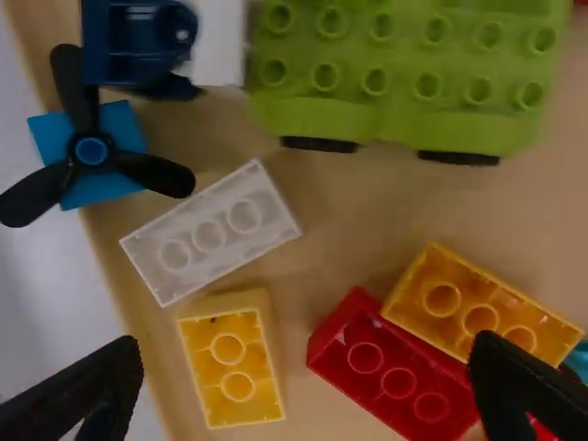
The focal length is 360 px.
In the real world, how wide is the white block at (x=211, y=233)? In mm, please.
Roughly 33 millimetres

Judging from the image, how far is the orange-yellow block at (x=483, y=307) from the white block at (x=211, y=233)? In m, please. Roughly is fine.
Roughly 0.11 metres

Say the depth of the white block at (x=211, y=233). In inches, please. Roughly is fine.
Roughly 6 inches

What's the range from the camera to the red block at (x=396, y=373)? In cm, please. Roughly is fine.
Roughly 14 centimetres

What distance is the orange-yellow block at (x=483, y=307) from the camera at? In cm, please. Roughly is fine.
Roughly 13 centimetres

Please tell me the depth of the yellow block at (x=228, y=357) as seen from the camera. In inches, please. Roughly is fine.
Roughly 6 inches

